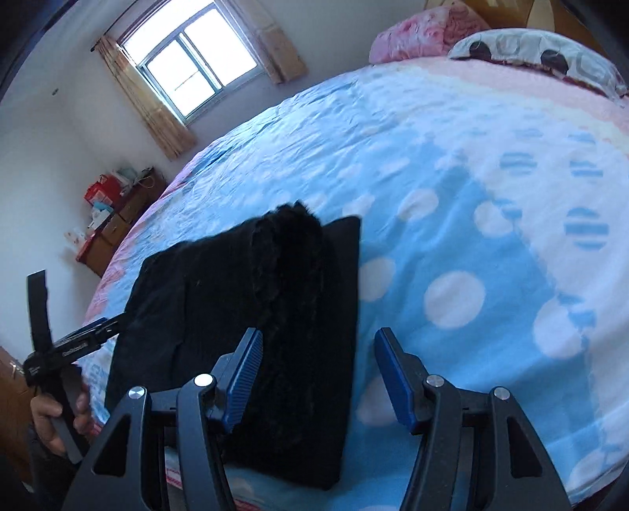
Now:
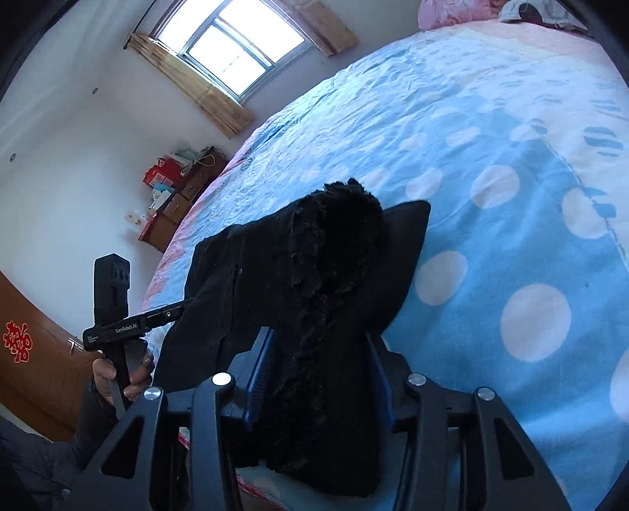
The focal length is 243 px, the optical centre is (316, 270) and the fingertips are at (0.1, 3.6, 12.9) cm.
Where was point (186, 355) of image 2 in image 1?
[140, 365]
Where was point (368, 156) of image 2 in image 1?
[309, 183]
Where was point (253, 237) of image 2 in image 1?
[207, 252]
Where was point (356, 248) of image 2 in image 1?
[302, 259]
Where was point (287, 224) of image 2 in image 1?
[243, 241]
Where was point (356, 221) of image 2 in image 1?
[302, 236]
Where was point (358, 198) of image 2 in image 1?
[304, 218]
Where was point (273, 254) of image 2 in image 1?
[228, 267]
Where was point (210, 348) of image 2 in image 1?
[163, 358]
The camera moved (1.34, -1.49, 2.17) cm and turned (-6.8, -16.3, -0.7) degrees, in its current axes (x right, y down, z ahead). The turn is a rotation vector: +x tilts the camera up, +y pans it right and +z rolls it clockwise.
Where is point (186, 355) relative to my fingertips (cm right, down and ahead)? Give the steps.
In image 1: (140, 365)
Lens distortion: too large to triangulate
Depth by eye ≈ 19.6 cm
Right of the camera ≈ -12.3 cm
Down from the camera ≈ 8.1 cm
From the fingertips = (right, down, depth) − fingertips = (-12.3, 8.1, 19.6) − (0.1, 3.6, 12.9) = (-12.4, 4.5, 6.7) cm
Between the fingers? no
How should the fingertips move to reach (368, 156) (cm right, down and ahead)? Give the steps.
In image 1: (309, 183)
Lens distortion: too large to triangulate
Depth by eye ≈ 22.7 cm
Right of the camera ≈ 5.4 cm
Down from the camera ≈ -11.8 cm
From the fingertips = (right, down, depth) − fingertips = (5.4, -11.8, 22.7) − (0.1, 3.6, 12.9) = (5.3, -15.4, 9.8) cm
Between the fingers? no
